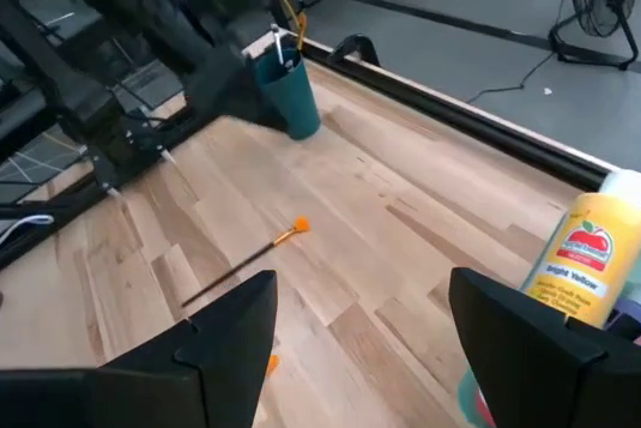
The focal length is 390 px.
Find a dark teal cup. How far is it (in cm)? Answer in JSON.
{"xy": [284, 84], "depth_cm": 49.6}
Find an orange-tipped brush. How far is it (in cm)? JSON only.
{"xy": [300, 227], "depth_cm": 47.0}
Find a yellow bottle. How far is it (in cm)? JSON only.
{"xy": [578, 277], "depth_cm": 24.5}
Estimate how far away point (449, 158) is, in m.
0.459
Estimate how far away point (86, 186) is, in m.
0.667
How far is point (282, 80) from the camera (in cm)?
49.0
